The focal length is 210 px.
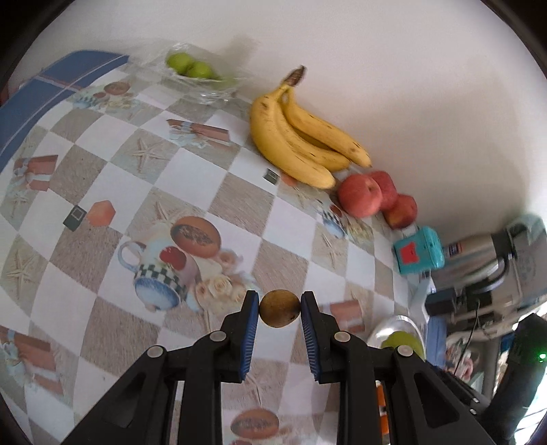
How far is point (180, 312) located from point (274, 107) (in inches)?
11.14

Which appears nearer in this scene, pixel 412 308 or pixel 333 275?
pixel 333 275

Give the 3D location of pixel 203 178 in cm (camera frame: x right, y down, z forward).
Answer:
(-8.4, -7.1, 22.2)

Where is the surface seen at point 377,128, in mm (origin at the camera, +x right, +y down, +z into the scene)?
(195, -218, 333)

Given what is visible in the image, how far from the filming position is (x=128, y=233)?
0.532 feet

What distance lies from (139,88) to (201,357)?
379mm

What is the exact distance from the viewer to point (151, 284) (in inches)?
6.31

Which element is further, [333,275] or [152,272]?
[333,275]

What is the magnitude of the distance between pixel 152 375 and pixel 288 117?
1.090ft

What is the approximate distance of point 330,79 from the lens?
0.28m

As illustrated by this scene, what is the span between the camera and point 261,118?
9.87 inches

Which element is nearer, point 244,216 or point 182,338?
point 182,338

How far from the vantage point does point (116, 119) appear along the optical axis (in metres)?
0.18

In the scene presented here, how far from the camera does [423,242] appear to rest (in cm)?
32.4

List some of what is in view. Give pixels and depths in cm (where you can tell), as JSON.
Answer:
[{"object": "green fruit", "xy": [402, 342]}, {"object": "blurred grey appliance", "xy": [506, 253]}, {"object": "clear plastic wrapper", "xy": [191, 68]}, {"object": "small round brown fruit", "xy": [279, 308], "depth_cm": 11.7}]

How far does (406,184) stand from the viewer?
1.373ft

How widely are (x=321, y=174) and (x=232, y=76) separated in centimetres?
22.5

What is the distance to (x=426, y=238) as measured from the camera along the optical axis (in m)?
0.32
